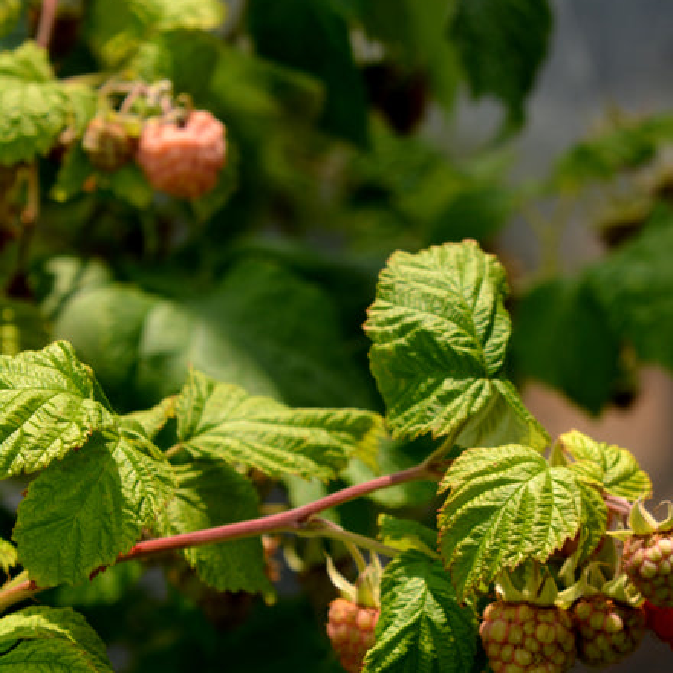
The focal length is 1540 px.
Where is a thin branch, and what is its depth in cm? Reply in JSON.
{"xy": [277, 517], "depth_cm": 28.2}
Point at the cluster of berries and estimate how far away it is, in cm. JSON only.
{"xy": [609, 623], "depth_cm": 26.3}
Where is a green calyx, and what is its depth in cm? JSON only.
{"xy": [653, 523], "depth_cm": 26.2}
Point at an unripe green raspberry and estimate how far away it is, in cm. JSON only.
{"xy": [528, 647], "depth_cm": 26.1}
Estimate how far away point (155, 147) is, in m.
0.346
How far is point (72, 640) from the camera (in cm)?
26.5
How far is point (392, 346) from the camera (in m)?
0.283
